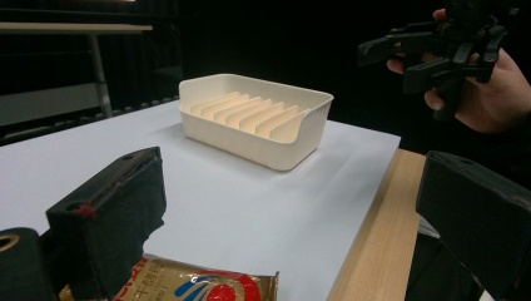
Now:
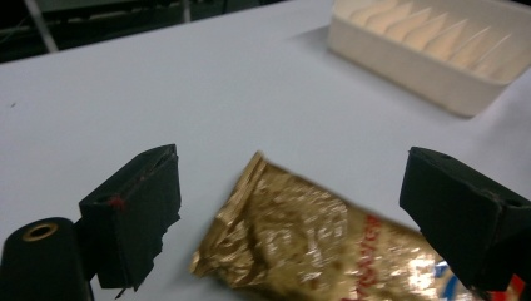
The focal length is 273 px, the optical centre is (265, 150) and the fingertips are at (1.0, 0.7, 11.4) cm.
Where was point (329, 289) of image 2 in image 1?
out of view
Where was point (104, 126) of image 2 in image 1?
out of view
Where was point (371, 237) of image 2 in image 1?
[132, 275]
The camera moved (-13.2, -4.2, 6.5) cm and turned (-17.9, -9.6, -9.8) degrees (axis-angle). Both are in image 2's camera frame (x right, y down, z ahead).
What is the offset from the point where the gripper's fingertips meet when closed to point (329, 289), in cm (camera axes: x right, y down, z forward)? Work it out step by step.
In image 1: out of view, so can't triangulate
Estimated depth ≈ 13.8 cm
Right of the camera = (x − centre x) × depth ÷ focal length = (329 − 265) × 13.8 ÷ 273 = 3.2 cm
Down from the camera = (y − centre y) × depth ÷ focal length = (289 − 150) × 13.8 ÷ 273 = 7.0 cm
From the fingertips = (right, down, depth) − fingertips = (3.2, 7.0, 13.8) − (1.0, 0.7, 11.4) = (2.2, 6.3, 2.4) cm
Between the fingers? no
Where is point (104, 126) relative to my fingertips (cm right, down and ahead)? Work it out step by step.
In image 1: out of view, so can't triangulate
Estimated depth ≈ 23.8 cm
Right of the camera ≈ -14.2 cm
Down from the camera ≈ -2.2 cm
From the fingertips = (right, down, depth) − fingertips = (-14.2, -2.2, 23.8) − (1.0, 0.7, 11.4) = (-15.2, -2.9, 12.4) cm
Between the fingers? no
